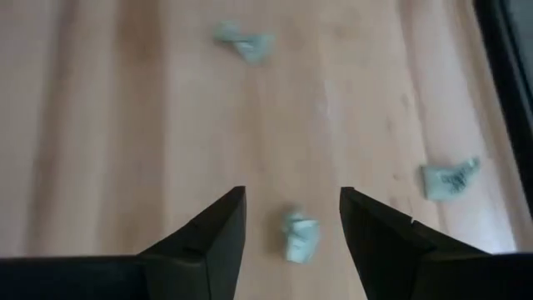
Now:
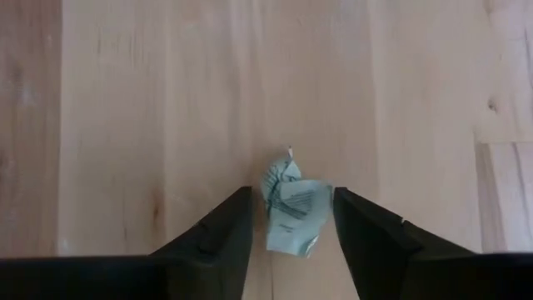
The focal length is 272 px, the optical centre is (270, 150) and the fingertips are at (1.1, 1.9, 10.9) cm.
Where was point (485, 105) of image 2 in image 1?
[392, 177]
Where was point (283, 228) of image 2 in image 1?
[295, 247]
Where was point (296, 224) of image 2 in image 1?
[302, 245]
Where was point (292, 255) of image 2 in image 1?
[299, 263]
